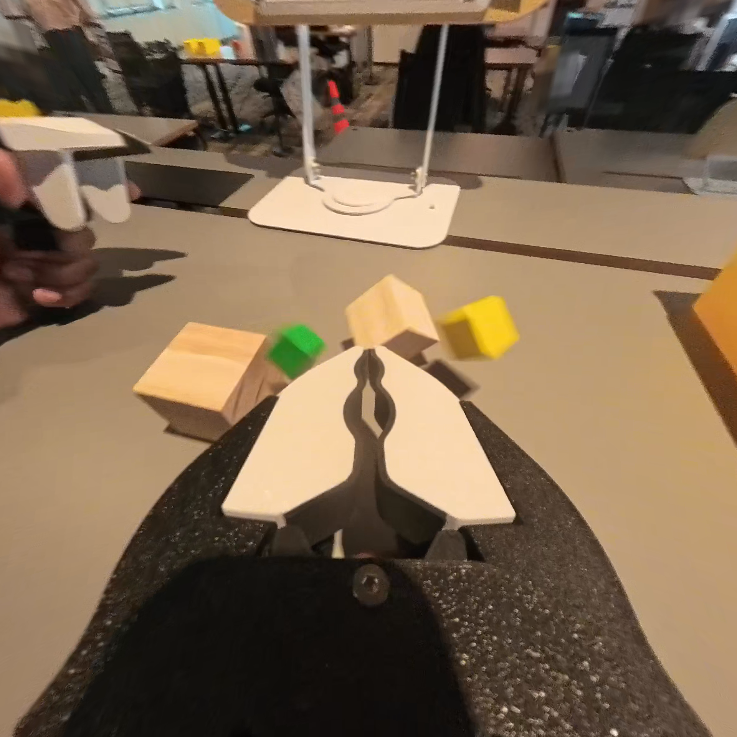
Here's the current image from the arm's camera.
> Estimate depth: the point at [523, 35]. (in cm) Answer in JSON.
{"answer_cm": 397.2}
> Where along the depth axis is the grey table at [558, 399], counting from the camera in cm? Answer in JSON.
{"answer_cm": 20.2}
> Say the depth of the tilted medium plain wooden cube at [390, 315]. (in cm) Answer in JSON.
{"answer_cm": 16.3}
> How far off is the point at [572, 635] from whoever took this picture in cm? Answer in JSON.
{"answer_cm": 4.4}
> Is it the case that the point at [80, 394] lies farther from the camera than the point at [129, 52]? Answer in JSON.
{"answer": false}
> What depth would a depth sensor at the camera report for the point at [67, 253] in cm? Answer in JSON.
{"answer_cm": 23.1}
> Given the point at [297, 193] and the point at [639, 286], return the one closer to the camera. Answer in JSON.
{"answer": "point at [639, 286]"}
